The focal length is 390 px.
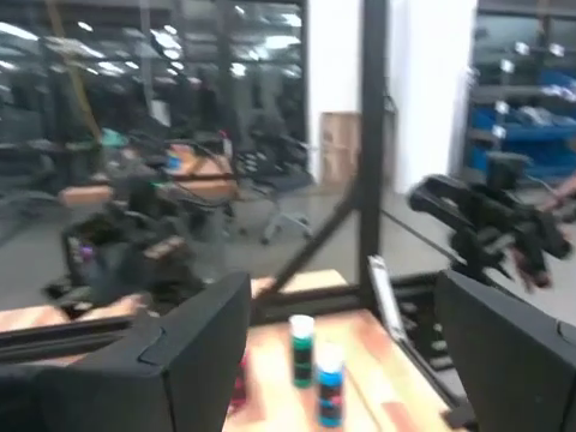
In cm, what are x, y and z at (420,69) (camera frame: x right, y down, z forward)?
(138.2, -152.9, 395.5)

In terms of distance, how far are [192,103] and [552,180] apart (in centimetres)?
398.3

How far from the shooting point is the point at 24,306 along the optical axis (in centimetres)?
245.0

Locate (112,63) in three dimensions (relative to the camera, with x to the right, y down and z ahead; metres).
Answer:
(-1.713, -1.498, 3.928)

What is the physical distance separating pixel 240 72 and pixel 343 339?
4257mm

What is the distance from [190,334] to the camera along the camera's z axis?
0.221 feet

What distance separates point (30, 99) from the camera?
12.899 ft

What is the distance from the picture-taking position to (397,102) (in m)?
4.229

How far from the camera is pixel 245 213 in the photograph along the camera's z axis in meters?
3.878

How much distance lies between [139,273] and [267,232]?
9.723ft

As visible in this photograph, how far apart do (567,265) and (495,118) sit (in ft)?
7.048

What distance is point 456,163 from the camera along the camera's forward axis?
4385 millimetres

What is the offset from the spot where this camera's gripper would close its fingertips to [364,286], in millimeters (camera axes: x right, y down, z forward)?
(125, 111, 610)

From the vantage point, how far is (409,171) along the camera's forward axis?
4.299 metres

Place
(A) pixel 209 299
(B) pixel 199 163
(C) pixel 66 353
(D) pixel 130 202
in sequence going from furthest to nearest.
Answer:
1. (B) pixel 199 163
2. (C) pixel 66 353
3. (D) pixel 130 202
4. (A) pixel 209 299

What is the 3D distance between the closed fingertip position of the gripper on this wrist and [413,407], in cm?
47.1

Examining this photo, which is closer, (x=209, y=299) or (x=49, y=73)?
(x=209, y=299)

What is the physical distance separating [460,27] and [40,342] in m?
4.343

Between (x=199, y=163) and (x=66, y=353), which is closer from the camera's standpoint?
(x=66, y=353)

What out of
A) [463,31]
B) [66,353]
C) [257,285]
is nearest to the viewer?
[66,353]

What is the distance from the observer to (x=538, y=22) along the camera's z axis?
388.5 cm

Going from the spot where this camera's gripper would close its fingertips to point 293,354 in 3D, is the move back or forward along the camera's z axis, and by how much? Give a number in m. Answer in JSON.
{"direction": "forward", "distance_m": 0.427}

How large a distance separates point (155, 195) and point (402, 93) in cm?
414.5

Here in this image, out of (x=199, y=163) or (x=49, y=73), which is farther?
(x=49, y=73)

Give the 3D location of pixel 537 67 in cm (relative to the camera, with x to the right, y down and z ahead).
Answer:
(269.7, -160.6, 400.6)

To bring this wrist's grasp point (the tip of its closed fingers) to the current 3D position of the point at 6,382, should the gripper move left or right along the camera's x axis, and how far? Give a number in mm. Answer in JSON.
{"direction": "left", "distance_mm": 42}

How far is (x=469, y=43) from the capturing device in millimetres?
3853
